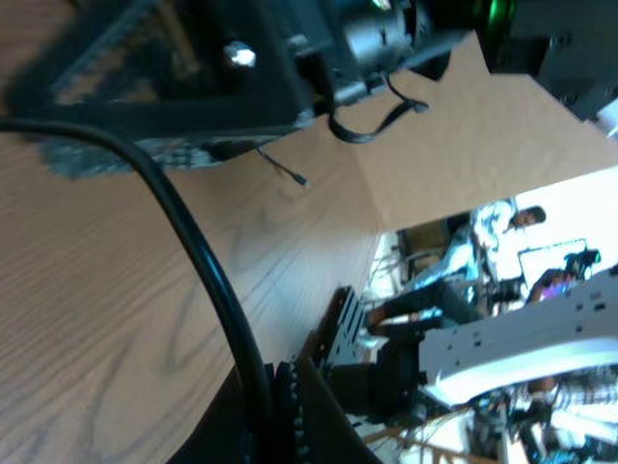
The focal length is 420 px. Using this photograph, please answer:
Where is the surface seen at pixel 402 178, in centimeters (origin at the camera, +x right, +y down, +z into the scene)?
(21.1, -12.3, 98.2)

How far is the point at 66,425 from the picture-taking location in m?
0.263

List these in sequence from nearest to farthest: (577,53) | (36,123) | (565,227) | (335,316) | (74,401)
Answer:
1. (36,123)
2. (577,53)
3. (74,401)
4. (335,316)
5. (565,227)

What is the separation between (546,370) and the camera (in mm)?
374

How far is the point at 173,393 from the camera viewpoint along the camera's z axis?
347 mm

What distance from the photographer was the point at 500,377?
39.3cm

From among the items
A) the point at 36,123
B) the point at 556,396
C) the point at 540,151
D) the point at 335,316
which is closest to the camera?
the point at 36,123

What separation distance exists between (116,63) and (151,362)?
0.924 feet

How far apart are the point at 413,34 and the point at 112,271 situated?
0.899ft

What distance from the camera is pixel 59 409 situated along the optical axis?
261mm

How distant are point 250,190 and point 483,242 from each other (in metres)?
3.635

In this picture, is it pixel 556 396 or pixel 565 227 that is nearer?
pixel 556 396

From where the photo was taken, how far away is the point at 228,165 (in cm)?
51.0

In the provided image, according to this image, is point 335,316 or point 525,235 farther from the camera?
point 525,235

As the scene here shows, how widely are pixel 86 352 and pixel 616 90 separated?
1.120 feet

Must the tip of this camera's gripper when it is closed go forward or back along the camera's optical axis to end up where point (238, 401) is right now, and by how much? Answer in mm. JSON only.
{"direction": "back", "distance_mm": 24}

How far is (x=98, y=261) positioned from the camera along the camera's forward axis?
31.5 cm

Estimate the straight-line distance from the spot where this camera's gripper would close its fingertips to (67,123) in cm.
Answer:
7.9

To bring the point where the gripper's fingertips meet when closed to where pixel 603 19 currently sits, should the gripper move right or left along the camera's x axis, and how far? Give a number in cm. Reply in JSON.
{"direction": "right", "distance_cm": 11.8}

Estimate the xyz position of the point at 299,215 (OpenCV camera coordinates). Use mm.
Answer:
(-17, -25, 646)

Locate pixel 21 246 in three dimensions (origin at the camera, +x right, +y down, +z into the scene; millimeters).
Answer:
(-194, 10, 265)

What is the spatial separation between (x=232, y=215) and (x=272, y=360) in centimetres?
17.5

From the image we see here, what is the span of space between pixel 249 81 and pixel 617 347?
0.353 metres

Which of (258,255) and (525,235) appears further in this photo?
(525,235)

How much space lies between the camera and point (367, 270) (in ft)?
2.807

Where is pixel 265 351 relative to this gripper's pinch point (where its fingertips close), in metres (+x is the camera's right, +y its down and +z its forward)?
(-0.042, 0.104, 0.387)

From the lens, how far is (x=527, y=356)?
1.209 ft
